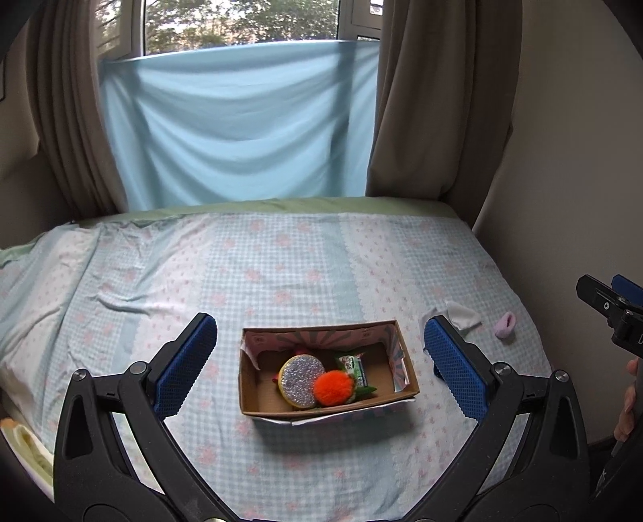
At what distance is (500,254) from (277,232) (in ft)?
2.960

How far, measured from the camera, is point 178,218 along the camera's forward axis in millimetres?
798

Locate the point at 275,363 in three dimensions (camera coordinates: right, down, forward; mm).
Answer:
(-97, 249, 476)

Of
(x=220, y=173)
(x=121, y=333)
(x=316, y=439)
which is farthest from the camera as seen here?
(x=220, y=173)

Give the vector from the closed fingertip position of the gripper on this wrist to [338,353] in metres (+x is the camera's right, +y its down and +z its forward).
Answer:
(0.037, 0.195, 0.363)

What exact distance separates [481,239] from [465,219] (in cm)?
11.9

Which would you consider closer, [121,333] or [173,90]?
[121,333]

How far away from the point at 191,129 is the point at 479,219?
1.347 meters

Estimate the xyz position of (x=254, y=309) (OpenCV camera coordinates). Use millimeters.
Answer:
(-163, 155, 579)

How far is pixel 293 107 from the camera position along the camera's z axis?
886 mm

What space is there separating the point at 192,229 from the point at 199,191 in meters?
0.389

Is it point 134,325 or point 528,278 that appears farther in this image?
point 528,278

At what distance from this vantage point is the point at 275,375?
1.433 ft

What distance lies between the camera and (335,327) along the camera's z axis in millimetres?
461

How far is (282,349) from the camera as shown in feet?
1.608

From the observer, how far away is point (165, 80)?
27.08 inches

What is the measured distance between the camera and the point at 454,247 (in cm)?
77.4

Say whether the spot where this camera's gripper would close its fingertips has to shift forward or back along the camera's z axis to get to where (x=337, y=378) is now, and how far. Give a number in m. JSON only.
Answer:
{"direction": "forward", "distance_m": 0.280}

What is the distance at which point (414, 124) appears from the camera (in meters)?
0.771

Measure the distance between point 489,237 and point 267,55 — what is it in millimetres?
1194

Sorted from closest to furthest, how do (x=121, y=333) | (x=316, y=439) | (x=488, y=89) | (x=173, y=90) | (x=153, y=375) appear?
(x=153, y=375)
(x=316, y=439)
(x=121, y=333)
(x=488, y=89)
(x=173, y=90)

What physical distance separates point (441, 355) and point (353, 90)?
104.0 cm

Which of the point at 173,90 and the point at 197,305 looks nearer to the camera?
the point at 197,305

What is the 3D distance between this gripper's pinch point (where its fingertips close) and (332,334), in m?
0.365

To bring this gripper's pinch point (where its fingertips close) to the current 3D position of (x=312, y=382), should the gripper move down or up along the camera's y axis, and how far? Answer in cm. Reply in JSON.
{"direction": "down", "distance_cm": 22.0}

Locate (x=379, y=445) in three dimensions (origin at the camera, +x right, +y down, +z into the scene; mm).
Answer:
(112, 386, 355)

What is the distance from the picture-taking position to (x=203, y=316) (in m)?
0.105
